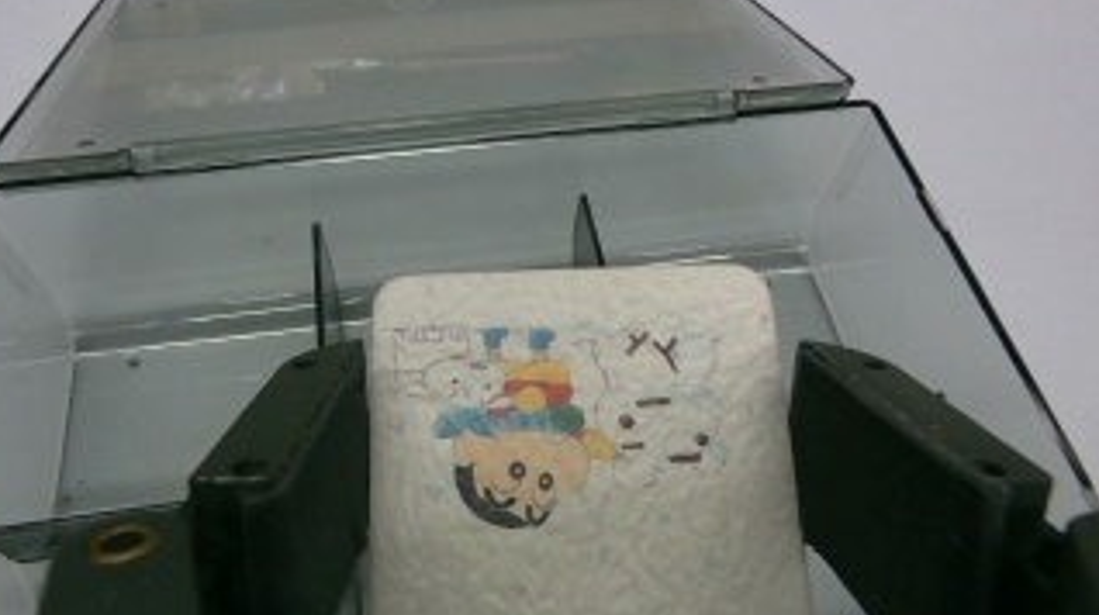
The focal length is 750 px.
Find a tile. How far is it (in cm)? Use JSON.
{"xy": [589, 481], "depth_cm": 8.9}
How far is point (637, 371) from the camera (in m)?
0.092
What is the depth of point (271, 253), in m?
0.169
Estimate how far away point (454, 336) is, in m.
0.094
